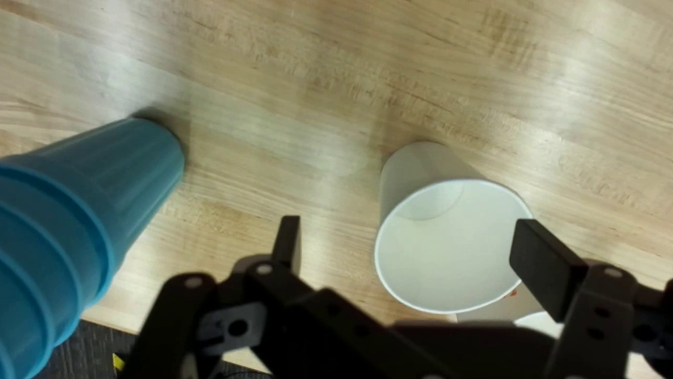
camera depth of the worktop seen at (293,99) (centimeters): 24.9
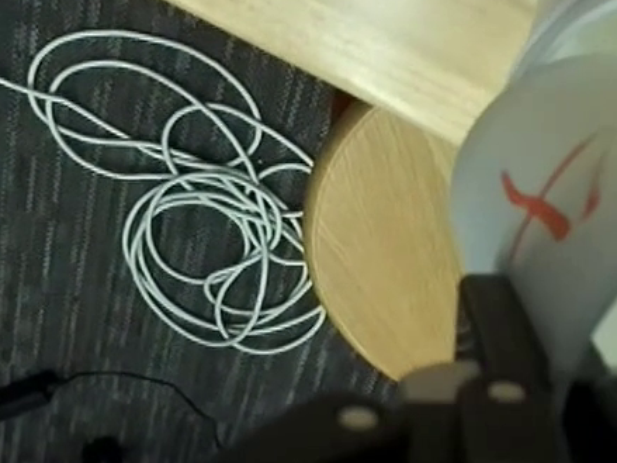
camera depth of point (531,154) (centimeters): 17.0
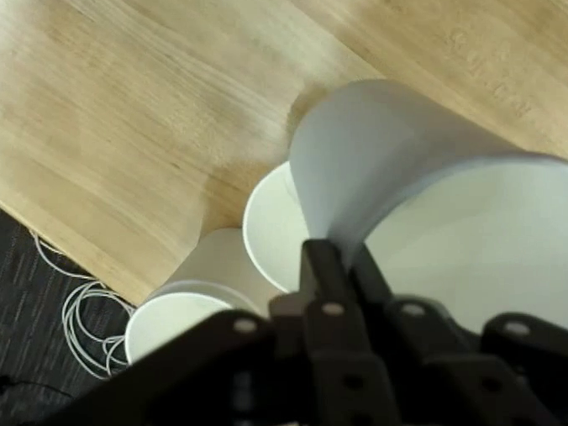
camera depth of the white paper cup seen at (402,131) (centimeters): 17.8
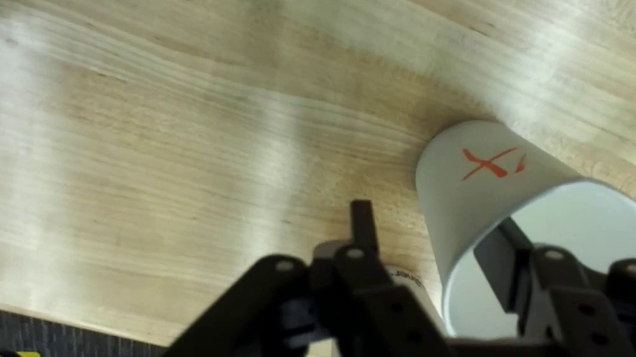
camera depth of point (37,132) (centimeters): 21.8
